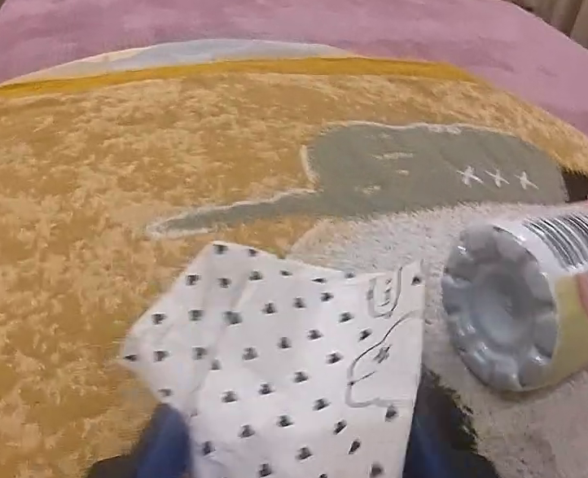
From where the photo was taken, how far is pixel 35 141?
199 millimetres

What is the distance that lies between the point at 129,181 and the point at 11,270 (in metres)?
0.059

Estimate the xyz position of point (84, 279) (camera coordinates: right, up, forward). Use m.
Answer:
(-0.068, -0.012, 0.152)

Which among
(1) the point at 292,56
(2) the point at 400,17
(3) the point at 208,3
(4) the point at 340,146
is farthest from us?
(2) the point at 400,17

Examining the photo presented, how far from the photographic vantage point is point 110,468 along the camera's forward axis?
82 mm

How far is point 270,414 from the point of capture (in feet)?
0.357

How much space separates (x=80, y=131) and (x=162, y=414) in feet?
0.490

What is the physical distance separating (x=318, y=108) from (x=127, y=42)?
66.9 centimetres

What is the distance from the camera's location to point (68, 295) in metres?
0.147

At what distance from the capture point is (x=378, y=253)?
176 mm

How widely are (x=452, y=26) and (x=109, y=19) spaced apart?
793 mm

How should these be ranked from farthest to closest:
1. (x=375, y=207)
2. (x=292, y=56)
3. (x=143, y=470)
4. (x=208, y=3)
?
(x=208, y=3), (x=292, y=56), (x=375, y=207), (x=143, y=470)

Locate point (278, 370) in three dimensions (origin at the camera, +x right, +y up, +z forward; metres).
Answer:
(-0.004, -0.031, 0.116)

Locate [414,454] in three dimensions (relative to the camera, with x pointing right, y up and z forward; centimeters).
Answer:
(2.5, -4.4, 9.4)

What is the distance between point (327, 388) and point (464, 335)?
0.183 ft

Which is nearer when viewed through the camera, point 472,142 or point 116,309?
point 116,309

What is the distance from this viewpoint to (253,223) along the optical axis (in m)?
0.179

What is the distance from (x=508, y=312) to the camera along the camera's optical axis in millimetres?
127

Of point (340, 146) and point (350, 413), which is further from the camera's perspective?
point (340, 146)

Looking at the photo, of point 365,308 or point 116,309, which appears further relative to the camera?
point 116,309

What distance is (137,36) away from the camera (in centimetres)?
79.9

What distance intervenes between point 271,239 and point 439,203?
7.5 cm

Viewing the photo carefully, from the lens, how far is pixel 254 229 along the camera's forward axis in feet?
0.582
